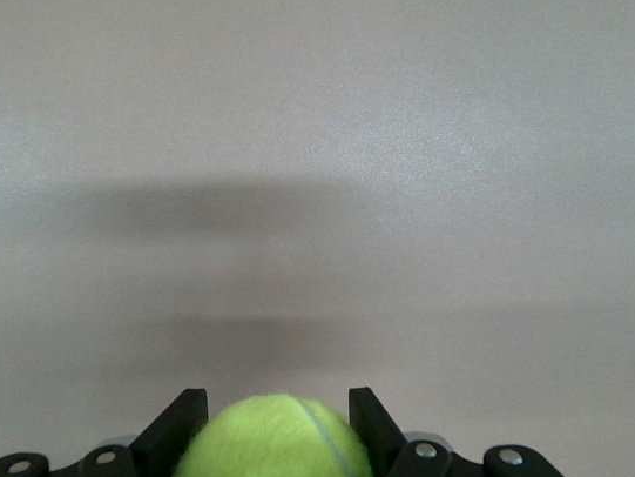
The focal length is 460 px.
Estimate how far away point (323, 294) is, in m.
0.254
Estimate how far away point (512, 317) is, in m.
0.252
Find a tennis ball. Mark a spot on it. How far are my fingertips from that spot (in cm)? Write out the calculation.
Where the fingertips would meet: at (278, 404), depth: about 16.4 cm
Tennis ball: at (279, 455), depth: about 11.2 cm
Forward = object depth - fingertip depth = 11.2 - 16.4 = -5.2 cm
Right of the fingertips: about 0.4 cm
Down from the fingertips: about -0.6 cm
Distance = sqrt(forward^2 + right^2 + down^2) = sqrt((-5.2)^2 + 0.4^2 + (-0.6)^2) = 5.2 cm
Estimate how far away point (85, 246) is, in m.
0.253
